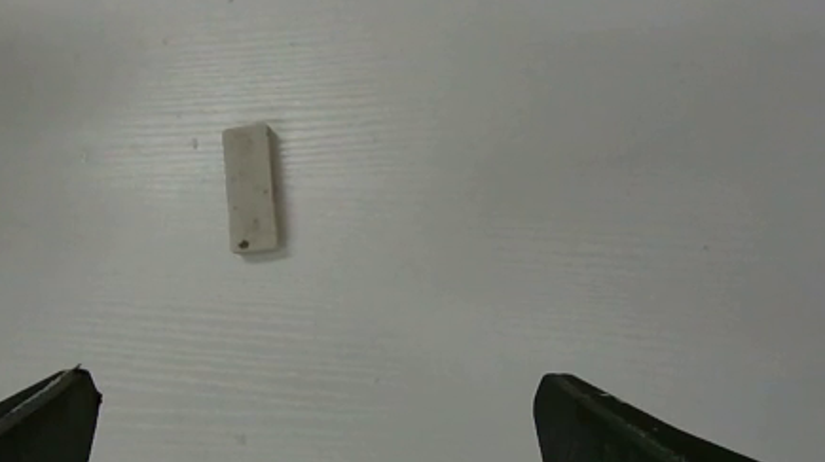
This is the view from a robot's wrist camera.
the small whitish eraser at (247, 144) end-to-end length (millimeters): 54
